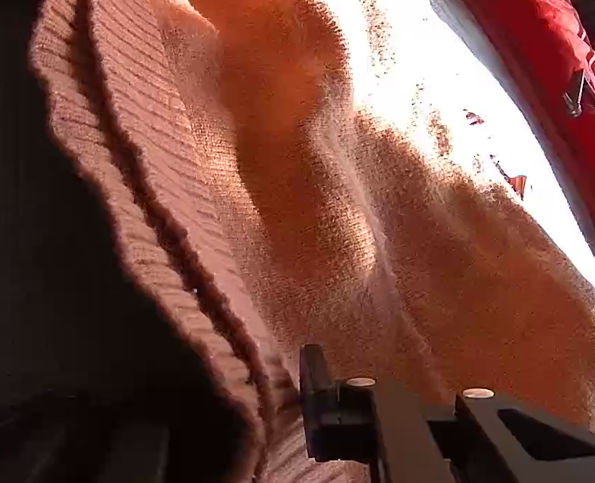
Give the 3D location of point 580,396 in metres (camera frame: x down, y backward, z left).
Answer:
(0.069, -0.206, -0.126)

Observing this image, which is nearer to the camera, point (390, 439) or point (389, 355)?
point (390, 439)

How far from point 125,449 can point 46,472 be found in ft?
0.041

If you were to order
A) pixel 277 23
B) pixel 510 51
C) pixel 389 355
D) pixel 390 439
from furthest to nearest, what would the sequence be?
pixel 510 51
pixel 277 23
pixel 389 355
pixel 390 439

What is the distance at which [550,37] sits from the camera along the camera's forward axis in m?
0.685

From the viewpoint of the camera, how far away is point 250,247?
182mm

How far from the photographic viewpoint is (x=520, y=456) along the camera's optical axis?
0.067 meters

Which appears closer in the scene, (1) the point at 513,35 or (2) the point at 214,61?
(2) the point at 214,61

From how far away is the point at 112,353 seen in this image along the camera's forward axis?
11.9 cm

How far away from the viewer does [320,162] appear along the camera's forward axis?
213 millimetres

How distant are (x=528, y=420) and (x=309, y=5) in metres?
0.204

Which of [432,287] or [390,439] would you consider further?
[432,287]

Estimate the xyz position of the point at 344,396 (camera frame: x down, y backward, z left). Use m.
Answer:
(0.029, -0.099, -0.009)

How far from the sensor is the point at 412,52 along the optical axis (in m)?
0.273

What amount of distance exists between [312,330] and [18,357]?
0.099 m

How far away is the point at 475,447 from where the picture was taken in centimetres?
7.7

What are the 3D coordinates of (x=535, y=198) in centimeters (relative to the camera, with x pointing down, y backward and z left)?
(-4.1, -48.3, -23.2)

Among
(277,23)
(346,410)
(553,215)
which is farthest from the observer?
(553,215)

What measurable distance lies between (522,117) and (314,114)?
18.67 inches

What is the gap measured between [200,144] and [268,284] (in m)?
0.055

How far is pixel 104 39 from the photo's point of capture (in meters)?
0.133

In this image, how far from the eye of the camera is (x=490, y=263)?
250mm

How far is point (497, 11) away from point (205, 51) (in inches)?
25.38
